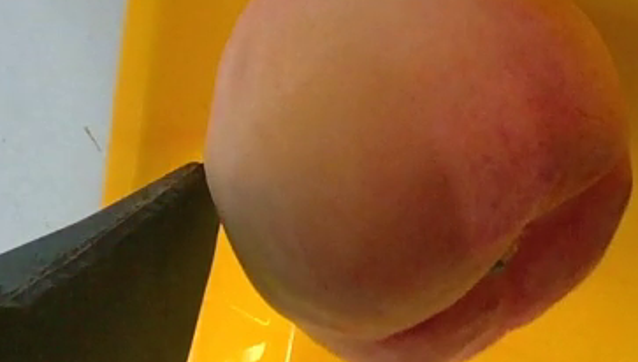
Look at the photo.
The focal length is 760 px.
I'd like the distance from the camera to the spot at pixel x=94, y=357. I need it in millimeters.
Maybe 106 mm.
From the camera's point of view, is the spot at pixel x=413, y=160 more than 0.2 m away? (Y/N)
N
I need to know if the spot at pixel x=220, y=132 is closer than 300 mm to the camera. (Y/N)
Y
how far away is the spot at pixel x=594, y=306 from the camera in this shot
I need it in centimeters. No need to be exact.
Somewhere near 17 cm.
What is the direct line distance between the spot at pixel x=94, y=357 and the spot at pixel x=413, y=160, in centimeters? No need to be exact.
It comes to 5 cm.
